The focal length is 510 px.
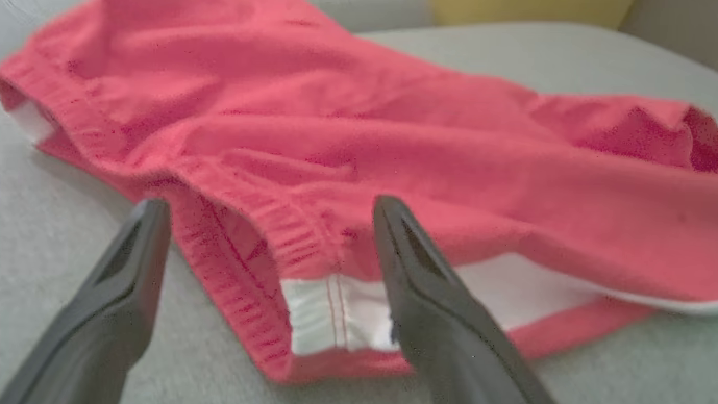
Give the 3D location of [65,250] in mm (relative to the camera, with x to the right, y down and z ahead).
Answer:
(-105, 18, 169)

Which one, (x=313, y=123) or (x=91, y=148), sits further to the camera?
(x=313, y=123)

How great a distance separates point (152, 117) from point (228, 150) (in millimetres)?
39

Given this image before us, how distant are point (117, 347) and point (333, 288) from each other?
0.074m

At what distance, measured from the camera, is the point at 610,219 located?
0.755 feet

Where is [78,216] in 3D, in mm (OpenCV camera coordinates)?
(-109, 6, 183)

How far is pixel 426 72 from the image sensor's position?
23.5 centimetres

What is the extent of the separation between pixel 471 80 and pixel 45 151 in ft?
0.646

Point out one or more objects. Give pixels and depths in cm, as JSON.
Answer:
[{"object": "garment", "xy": [382, 130], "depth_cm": 20.4}]

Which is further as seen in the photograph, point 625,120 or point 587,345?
point 625,120

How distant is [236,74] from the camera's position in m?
0.221

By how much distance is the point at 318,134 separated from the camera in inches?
7.80

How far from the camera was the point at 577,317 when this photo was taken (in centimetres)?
20.5

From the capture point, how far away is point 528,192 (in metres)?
0.216

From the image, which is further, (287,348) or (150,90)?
(150,90)

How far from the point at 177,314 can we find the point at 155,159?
58 mm

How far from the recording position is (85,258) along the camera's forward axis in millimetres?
169

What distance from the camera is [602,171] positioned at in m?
0.226
